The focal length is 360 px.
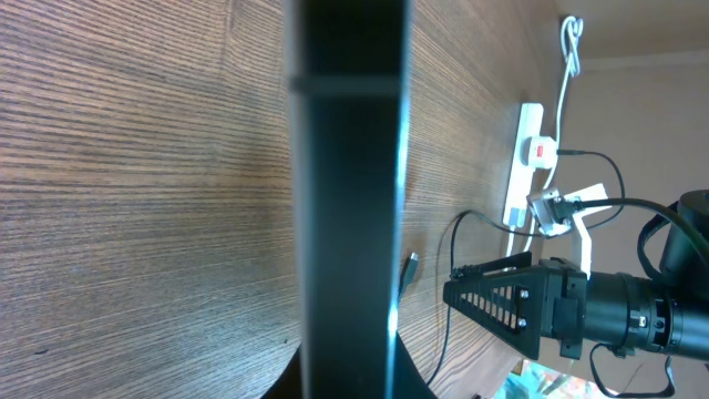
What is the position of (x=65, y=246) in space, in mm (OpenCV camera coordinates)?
(-109, 17, 134)

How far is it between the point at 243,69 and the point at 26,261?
121mm

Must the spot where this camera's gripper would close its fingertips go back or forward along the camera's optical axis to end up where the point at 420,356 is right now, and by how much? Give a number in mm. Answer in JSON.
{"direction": "back", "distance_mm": 27}

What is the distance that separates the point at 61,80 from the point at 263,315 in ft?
0.497

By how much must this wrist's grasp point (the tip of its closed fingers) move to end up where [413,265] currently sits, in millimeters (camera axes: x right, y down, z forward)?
(59, 31, 263)

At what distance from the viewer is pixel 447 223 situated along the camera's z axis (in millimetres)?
411

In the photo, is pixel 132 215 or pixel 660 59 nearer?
pixel 132 215

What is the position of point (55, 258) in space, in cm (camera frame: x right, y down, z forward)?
(-11.2, 2.2, 13.3)

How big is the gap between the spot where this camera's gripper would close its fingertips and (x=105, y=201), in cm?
11.4

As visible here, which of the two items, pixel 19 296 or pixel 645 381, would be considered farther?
pixel 645 381

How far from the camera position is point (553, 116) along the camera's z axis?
0.786 meters

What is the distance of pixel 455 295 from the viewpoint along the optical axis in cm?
29.3

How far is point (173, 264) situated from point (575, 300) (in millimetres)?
265

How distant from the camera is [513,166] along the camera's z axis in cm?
58.5

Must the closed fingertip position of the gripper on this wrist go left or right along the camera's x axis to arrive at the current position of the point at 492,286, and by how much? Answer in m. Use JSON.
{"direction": "right", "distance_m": 0.107}

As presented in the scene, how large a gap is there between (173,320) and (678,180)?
953 millimetres

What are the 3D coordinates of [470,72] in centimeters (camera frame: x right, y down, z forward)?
(13.0, -14.4, 40.4)

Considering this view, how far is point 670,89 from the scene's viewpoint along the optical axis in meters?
0.753

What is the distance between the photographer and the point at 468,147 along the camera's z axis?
42.9cm

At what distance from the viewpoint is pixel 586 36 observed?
0.772 metres

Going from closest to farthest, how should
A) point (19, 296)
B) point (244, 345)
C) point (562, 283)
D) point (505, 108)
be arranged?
point (19, 296) → point (244, 345) → point (562, 283) → point (505, 108)

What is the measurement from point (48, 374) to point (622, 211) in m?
0.969

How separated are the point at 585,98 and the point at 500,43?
0.521 m

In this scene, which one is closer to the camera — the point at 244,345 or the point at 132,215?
the point at 132,215

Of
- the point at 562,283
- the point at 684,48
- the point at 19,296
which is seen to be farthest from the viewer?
the point at 684,48

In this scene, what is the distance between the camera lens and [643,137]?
2.537 feet

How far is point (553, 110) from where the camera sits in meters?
0.776
